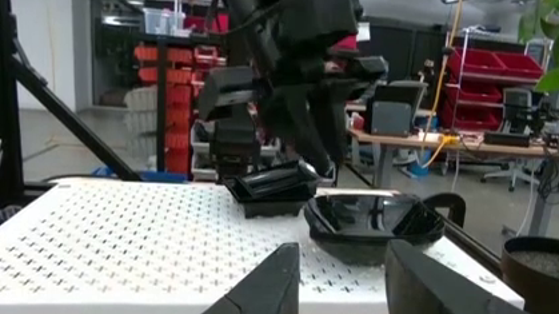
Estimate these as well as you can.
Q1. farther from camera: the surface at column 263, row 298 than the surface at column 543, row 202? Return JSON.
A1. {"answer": false}

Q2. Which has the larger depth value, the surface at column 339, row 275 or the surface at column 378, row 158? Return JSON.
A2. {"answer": "surface at column 378, row 158"}

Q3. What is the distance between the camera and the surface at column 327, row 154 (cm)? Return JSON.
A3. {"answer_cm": 39.2}

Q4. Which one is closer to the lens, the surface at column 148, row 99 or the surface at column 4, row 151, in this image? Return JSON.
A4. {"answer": "surface at column 4, row 151"}

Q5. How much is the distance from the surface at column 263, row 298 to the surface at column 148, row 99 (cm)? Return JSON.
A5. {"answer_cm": 250.9}

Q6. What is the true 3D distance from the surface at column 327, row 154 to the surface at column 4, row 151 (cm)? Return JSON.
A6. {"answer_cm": 52.0}

